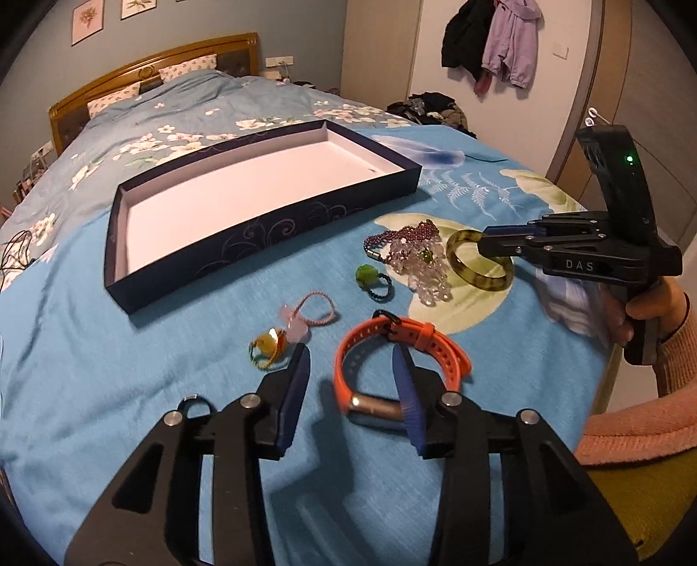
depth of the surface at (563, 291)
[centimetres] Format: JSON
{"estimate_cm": 19}

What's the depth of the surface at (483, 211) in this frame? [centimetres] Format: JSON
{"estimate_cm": 26}

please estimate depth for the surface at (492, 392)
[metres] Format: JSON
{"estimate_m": 0.13}

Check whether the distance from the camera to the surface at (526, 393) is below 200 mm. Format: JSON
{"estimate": true}

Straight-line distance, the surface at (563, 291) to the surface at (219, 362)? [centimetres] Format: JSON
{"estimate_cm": 28}

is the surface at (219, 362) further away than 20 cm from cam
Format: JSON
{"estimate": false}

